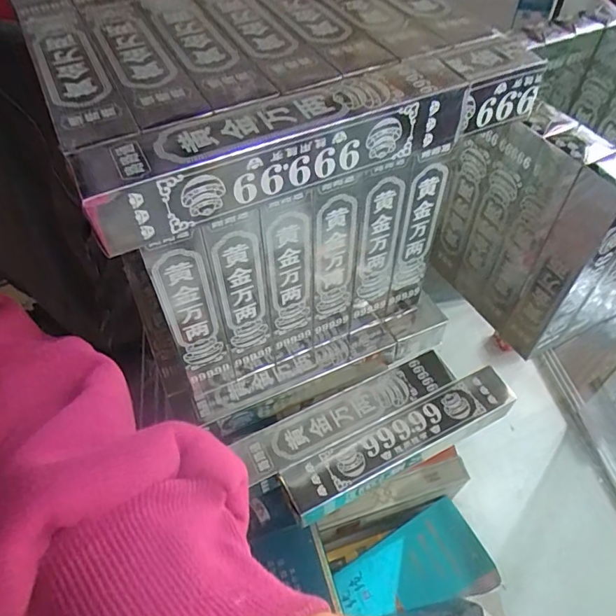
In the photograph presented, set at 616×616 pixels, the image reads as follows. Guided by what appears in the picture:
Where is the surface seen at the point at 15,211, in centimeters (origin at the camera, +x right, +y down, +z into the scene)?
(-68.6, -22.7, 116.8)

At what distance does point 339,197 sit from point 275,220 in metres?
0.052

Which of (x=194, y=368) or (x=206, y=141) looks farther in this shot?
(x=194, y=368)

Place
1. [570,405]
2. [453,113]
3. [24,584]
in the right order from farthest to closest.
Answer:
[570,405] → [453,113] → [24,584]

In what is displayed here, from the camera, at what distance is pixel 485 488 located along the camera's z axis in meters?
0.671

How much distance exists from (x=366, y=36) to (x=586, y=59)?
1.104 feet

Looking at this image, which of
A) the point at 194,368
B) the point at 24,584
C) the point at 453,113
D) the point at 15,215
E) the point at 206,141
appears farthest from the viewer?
the point at 15,215

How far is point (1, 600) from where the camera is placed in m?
0.147

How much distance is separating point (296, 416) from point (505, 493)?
1.235 feet

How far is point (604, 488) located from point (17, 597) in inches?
28.65

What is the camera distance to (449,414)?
0.458m

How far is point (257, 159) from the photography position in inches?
10.83

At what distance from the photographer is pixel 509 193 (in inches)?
18.14

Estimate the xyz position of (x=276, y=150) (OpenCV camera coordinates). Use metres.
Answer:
(-0.017, -0.087, 0.276)

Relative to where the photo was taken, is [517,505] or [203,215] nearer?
[203,215]

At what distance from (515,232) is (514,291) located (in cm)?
6.5

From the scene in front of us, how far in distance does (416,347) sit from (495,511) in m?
0.283

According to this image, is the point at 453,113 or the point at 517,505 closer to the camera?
the point at 453,113

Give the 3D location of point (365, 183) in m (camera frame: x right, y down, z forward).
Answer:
(0.042, -0.092, 0.369)

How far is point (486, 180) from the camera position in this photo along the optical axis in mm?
484

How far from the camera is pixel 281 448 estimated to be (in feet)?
1.442

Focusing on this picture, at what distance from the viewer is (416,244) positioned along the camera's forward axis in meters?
0.454

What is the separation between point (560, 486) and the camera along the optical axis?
670 mm
